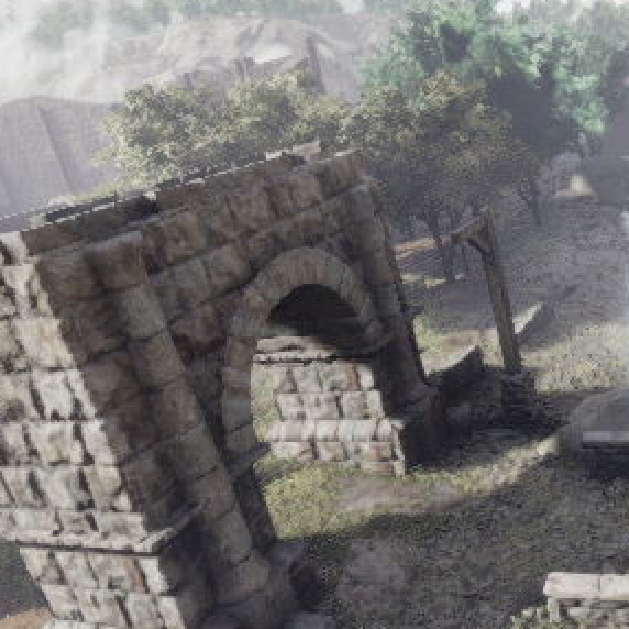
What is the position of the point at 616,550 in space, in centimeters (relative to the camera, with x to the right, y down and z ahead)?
(449, 353, 977)

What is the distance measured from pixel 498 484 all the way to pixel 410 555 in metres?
2.53

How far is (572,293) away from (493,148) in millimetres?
6141

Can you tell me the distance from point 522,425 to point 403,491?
127 inches

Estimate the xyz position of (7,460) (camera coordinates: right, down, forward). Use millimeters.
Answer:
(-3701, 1837, 9796)

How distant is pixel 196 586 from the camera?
31.1 ft

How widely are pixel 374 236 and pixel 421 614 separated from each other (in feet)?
22.0

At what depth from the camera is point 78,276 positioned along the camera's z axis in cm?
848

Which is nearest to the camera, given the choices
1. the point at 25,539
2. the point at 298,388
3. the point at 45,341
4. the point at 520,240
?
the point at 45,341

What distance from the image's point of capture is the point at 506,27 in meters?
35.7

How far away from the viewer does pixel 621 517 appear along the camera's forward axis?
1034 centimetres

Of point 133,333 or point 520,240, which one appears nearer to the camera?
point 133,333

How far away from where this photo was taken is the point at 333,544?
1198cm

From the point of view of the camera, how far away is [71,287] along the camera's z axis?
8401 mm

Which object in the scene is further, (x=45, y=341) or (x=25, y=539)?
(x=25, y=539)

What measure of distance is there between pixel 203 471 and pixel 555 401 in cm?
991

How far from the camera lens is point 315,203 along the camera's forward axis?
12.3 m

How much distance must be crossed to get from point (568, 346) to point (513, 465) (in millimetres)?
7910

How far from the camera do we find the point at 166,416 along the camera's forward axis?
911 cm

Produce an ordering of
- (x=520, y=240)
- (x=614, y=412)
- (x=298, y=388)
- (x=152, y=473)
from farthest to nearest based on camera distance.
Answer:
(x=520, y=240)
(x=298, y=388)
(x=614, y=412)
(x=152, y=473)

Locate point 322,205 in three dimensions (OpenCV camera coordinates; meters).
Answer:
(0.22, -1.88, 12.44)

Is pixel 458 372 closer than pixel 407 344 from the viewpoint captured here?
No

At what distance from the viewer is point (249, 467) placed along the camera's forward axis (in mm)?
10073
